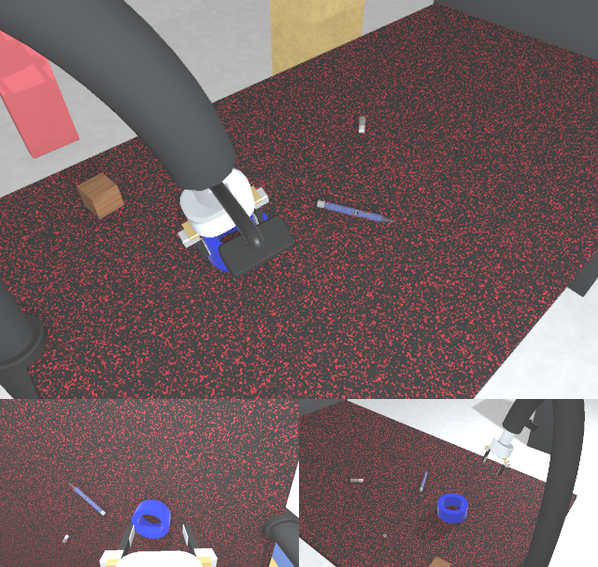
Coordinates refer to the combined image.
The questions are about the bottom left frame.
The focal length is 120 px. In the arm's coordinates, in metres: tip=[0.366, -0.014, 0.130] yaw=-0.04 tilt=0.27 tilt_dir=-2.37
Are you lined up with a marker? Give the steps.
Marker: at (88, 500)
Where the gripper would land: (170, 478)
Offset right in the image ≈ -0.265 m
Offset up in the image ≈ -0.088 m
Image right, in the arm's axes = (cos(yaw), sin(yaw)) = (cos(-0.04), sin(-0.04)) = (0.999, -0.040)
Image up, in the arm's axes = (-sin(yaw), cos(yaw)) = (0.040, 0.999)
Move = offset right × image right + offset up × image up = -0.265 × (0.999, -0.040) + (-0.088) × (0.040, 0.999) = (-0.268, -0.077) m
Goal = tip + move = (0.366, -0.014) + (-0.268, -0.077) = (0.098, -0.091) m
Length of the move = √((-0.268)² + (-0.077)²) = 0.279 m
Lined up (within 0.02 m)? 0.279 ≥ 0.02, so no
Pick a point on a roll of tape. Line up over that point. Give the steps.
Roll of tape: at (148, 526)
Where the gripper would land: (170, 478)
Offset right in the image ≈ -0.067 m
Offset up in the image ≈ -0.162 m
Image right, in the arm's axes = (cos(yaw), sin(yaw)) = (cos(-0.04), sin(-0.04)) = (0.999, -0.040)
Image up, in the arm's axes = (-sin(yaw), cos(yaw)) = (0.040, 0.999)
Move = offset right × image right + offset up × image up = -0.067 × (0.999, -0.040) + (-0.162) × (0.040, 0.999) = (-0.073, -0.159) m
Goal = tip + move = (0.366, -0.014) + (-0.073, -0.159) = (0.293, -0.173) m
Length of the move = √((-0.073)² + (-0.159)²) = 0.175 m
Lined up before the move (within 0.02 m)? 0.175 ≥ 0.02, so no
